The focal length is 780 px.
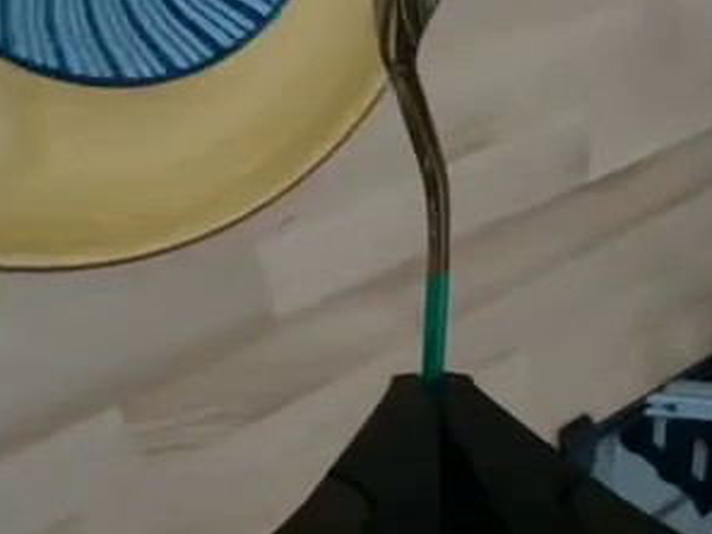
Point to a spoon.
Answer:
(429, 133)

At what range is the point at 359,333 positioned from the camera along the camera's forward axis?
0.39m

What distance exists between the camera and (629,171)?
1.429 feet

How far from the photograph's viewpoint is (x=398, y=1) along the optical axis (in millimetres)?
110

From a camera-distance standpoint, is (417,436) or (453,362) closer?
(417,436)

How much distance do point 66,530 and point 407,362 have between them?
184 mm

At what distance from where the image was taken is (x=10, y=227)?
0.850 ft

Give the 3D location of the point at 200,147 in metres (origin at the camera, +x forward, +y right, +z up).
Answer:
(0.286, -0.057, 0.043)

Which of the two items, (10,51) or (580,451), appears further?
(580,451)

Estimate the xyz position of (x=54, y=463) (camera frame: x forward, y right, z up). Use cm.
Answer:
(33.1, -12.9, -8.4)

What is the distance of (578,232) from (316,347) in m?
0.17

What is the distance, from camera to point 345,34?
291mm

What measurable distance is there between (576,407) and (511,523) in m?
0.47

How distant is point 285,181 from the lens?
0.30 metres

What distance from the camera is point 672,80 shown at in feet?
1.39

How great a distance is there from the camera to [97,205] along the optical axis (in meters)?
0.28

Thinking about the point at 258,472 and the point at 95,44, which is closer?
the point at 95,44

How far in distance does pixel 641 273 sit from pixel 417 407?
0.43 meters
